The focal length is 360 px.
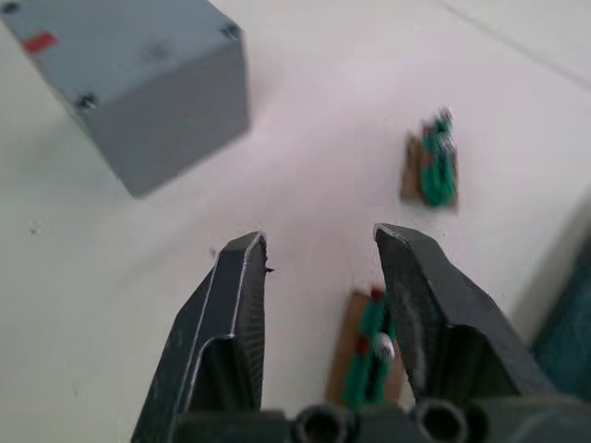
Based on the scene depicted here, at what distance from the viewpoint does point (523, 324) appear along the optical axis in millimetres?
141

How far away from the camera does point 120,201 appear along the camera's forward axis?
162mm

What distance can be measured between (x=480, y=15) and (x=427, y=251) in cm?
22.7

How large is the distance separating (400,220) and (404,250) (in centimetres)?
8.4

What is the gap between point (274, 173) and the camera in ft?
0.562

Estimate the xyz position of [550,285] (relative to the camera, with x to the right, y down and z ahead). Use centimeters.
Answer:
(10.4, 2.8, 14.8)

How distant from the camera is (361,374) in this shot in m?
0.119

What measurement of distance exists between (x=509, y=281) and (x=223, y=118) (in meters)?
0.143

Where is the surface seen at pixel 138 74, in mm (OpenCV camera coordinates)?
(-57, -52, 128)

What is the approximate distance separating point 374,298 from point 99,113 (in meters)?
0.118

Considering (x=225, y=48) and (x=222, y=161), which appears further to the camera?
(x=222, y=161)

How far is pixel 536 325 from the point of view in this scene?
0.461 feet

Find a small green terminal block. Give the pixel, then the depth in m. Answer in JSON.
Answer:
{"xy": [368, 354], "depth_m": 0.122}

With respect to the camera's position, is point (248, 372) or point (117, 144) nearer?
point (248, 372)

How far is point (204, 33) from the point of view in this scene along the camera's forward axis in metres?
0.140

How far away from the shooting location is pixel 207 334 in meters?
0.062

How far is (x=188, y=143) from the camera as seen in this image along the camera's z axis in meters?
0.164

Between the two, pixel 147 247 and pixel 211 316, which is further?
pixel 147 247
